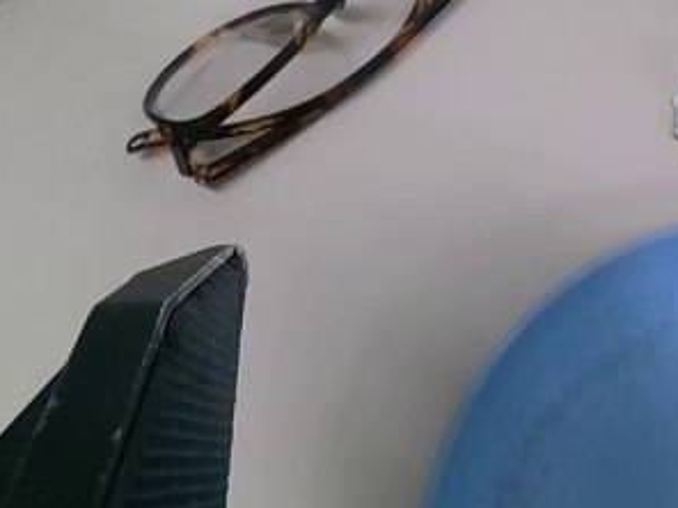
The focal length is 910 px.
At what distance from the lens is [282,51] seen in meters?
0.236

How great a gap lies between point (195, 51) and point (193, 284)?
0.621 feet

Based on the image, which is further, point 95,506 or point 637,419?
point 637,419

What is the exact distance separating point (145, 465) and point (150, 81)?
7.94 inches

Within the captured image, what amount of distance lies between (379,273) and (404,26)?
8.3 cm

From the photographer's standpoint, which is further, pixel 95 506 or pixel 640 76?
pixel 640 76

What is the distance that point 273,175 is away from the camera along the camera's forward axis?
0.774 ft

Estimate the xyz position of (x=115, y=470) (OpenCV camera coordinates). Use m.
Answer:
(-0.015, 0.015, 0.064)

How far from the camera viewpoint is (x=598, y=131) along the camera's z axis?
0.248 metres

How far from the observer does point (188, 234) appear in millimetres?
225

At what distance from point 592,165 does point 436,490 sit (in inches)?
4.49

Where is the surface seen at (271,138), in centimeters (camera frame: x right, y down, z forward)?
(-1.7, -3.1, 23.9)

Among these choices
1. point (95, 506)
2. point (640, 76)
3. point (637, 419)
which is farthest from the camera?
point (640, 76)

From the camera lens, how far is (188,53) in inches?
10.24

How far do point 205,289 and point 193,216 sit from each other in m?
0.145

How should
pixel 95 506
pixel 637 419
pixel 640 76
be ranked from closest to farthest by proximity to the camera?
pixel 95 506 → pixel 637 419 → pixel 640 76

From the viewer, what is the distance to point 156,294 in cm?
7.9

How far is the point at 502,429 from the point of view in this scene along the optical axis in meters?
0.175

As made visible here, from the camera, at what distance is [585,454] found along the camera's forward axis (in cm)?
18.2

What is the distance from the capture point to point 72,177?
236mm

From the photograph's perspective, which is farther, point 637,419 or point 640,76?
point 640,76

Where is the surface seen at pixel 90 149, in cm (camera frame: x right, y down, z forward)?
(-6.5, -2.8, 24.1)

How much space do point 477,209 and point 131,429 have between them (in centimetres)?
17.4
